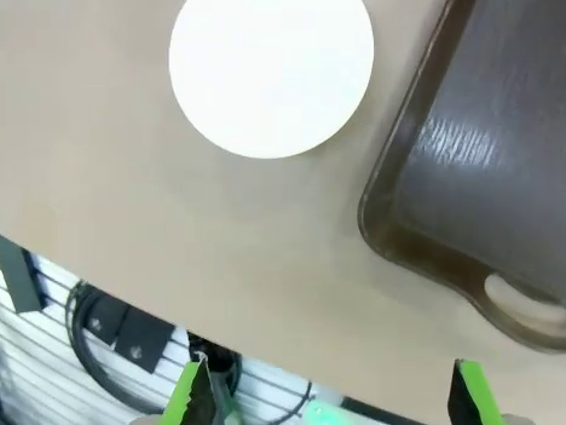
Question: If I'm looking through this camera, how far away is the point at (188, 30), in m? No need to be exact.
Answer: Around 0.23 m.

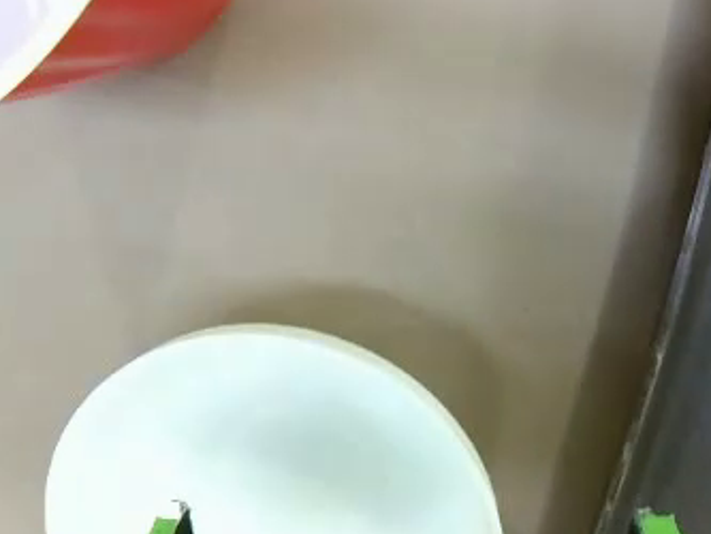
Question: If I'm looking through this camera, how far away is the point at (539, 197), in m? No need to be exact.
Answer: Around 0.20 m.

